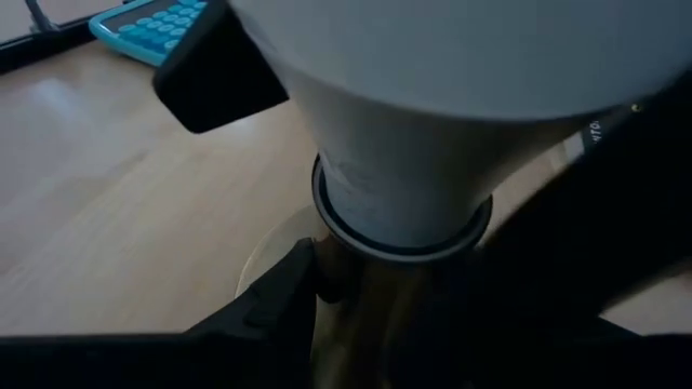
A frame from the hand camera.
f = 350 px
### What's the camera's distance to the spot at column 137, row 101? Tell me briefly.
The range from the camera to the spot at column 137, row 101 is 11.1 in.

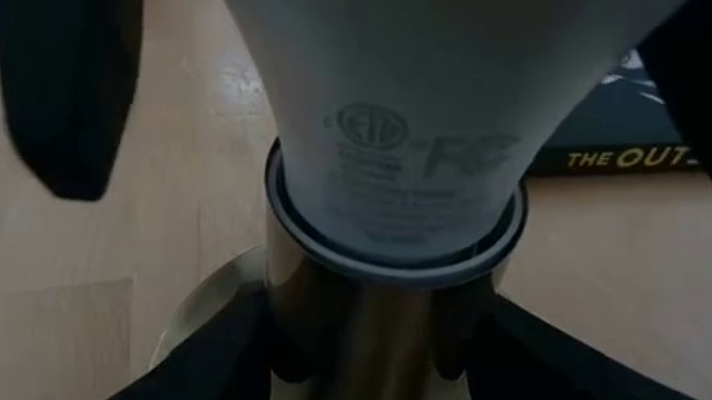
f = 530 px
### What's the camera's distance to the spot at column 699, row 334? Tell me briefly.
The range from the camera to the spot at column 699, row 334 is 5.8 in.

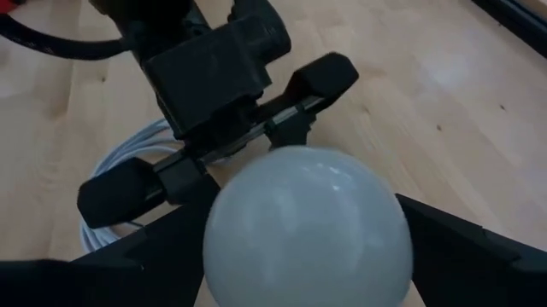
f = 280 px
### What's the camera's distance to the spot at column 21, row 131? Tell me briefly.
The range from the camera to the spot at column 21, row 131 is 11.3 in.

